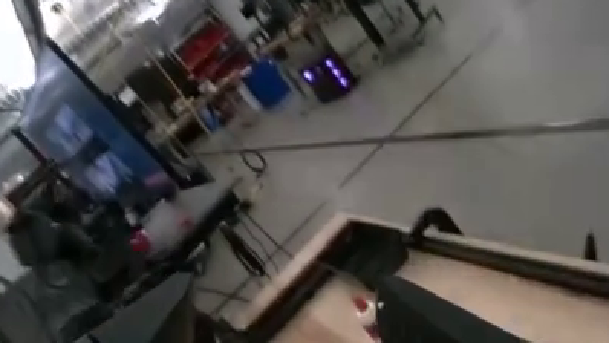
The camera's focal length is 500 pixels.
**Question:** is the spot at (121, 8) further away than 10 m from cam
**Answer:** no

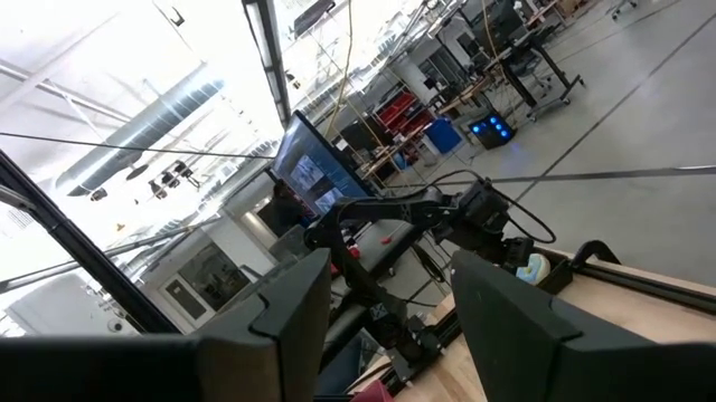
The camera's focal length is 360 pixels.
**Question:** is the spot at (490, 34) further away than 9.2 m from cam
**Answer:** no

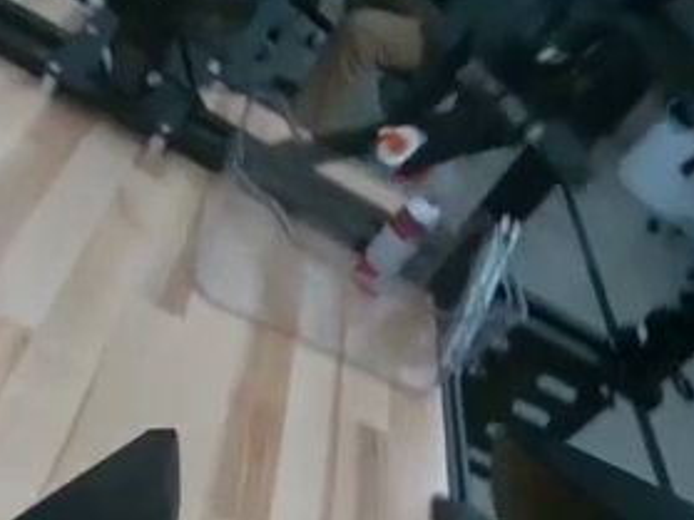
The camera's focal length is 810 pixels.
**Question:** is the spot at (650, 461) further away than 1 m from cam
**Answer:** yes

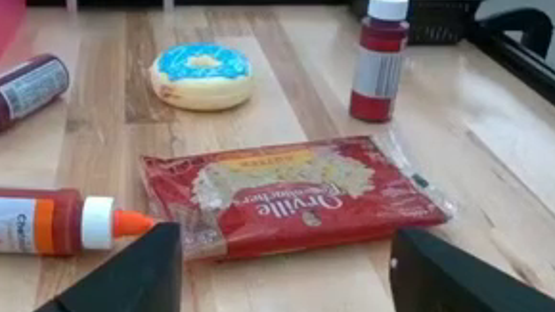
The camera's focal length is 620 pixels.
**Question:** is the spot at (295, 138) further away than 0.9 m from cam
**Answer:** no

